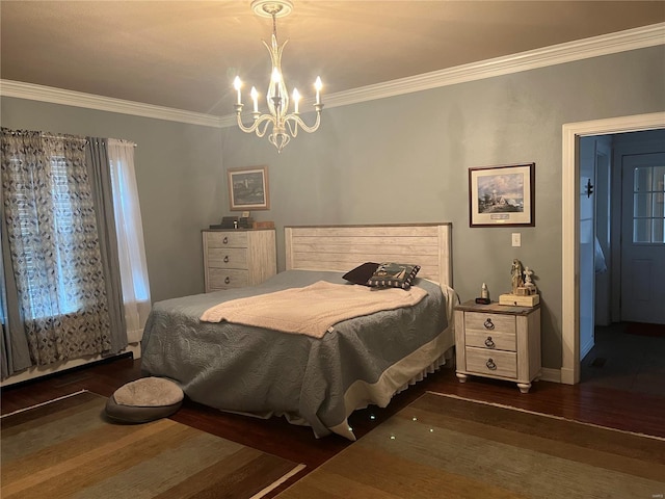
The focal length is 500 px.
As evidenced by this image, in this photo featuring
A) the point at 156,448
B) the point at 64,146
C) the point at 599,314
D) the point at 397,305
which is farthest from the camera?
the point at 599,314

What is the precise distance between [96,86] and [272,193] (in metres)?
1.92

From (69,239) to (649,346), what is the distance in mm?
5341

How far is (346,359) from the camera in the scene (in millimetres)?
2992

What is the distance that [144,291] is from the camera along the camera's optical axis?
495cm

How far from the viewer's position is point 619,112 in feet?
11.3

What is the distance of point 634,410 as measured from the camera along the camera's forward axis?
3.23m

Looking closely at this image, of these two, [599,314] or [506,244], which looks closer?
[506,244]

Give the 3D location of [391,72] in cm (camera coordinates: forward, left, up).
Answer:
(405, -48, 143)

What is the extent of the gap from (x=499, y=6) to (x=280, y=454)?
281cm

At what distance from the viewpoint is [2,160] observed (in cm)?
393

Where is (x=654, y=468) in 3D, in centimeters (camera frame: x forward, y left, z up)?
(249, -160, -109)

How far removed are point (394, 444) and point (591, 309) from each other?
2798 mm

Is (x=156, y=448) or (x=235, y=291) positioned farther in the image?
(x=235, y=291)

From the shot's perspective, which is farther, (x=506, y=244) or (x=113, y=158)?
(x=113, y=158)

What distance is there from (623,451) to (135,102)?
4763mm

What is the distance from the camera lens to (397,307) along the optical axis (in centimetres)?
350

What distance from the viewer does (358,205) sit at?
468 centimetres

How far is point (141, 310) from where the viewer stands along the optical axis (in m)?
4.95

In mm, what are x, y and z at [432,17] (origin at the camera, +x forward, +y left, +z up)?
(2938, -588, 1363)

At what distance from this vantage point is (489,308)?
370cm

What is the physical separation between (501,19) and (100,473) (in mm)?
3449

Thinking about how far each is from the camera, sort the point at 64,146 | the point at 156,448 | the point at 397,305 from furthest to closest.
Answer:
the point at 64,146 → the point at 397,305 → the point at 156,448
